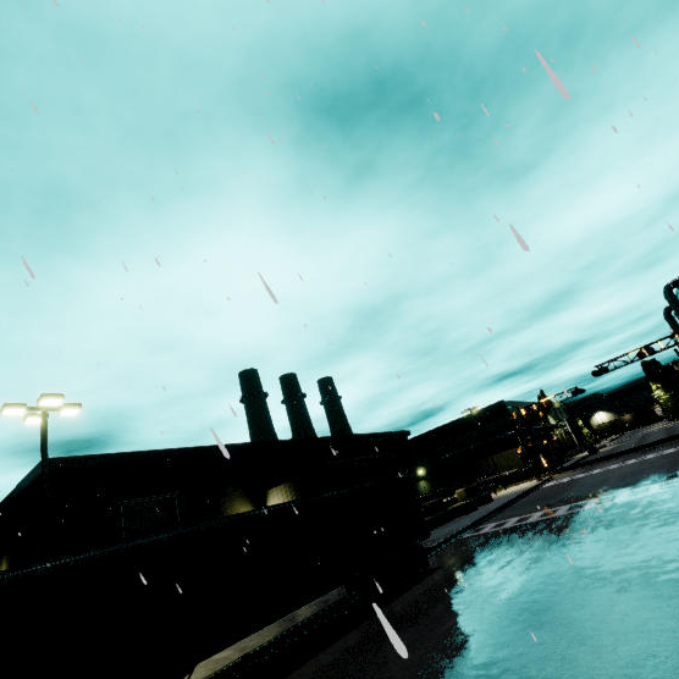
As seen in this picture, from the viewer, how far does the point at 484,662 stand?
273 inches

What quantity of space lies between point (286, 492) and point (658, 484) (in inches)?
895

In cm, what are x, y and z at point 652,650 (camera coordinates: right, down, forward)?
(471, 472, 577)

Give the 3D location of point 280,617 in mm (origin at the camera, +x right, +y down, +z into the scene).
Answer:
(-1590, 7406, 9905)

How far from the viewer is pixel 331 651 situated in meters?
10.0

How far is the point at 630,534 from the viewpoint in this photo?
12.2 meters

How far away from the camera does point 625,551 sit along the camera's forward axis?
10707 mm

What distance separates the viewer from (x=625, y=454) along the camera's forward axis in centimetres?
3994

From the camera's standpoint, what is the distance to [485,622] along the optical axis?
28.9 ft

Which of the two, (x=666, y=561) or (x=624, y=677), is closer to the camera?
(x=624, y=677)

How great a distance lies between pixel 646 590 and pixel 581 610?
4.44ft

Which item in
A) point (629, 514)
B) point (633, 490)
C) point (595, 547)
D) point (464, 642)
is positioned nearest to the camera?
point (464, 642)

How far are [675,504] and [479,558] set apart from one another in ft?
23.7

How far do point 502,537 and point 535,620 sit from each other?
37.4 feet

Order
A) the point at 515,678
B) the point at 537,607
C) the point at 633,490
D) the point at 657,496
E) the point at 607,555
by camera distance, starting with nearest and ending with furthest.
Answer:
the point at 515,678 < the point at 537,607 < the point at 607,555 < the point at 657,496 < the point at 633,490

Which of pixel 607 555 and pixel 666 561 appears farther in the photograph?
pixel 607 555

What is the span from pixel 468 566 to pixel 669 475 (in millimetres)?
13783

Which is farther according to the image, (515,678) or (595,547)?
(595,547)

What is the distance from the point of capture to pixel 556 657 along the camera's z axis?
637cm

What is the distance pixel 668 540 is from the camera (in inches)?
414

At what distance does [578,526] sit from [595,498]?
6846mm

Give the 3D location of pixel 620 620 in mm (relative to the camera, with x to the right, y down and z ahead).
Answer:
(5088, 5137, 6941)

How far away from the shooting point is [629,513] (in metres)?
15.0
